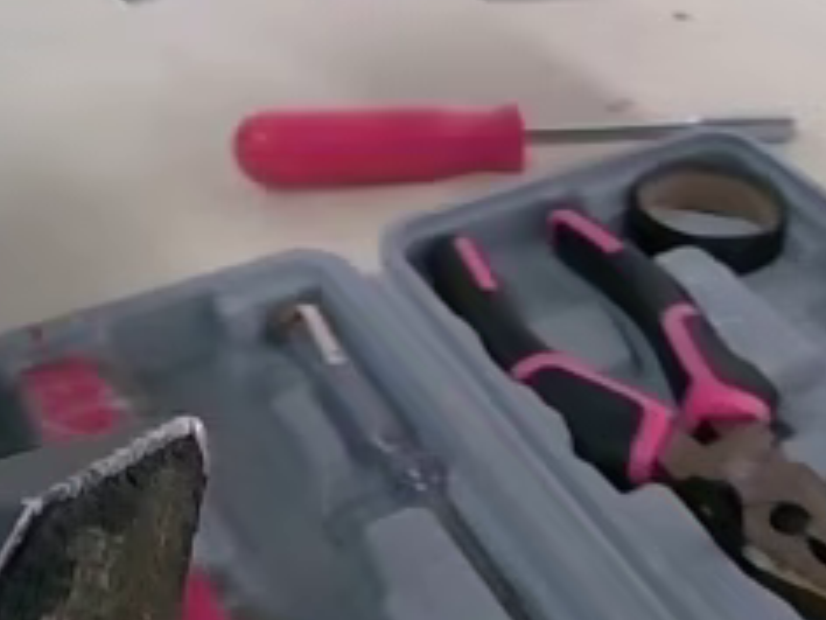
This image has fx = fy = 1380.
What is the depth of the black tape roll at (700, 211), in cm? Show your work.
Real span ≈ 4.1 cm
Edge pixels: (632, 197), (786, 230)
Apparent span = sqrt((786 - 632)^2 + (230 - 197)^2) = 157 px
Distance from the camera = focal length * real span / apparent span = 1380 * 4.1 / 157 = 36.0 cm
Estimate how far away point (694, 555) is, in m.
0.270
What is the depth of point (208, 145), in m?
0.424
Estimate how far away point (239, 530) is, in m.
0.288
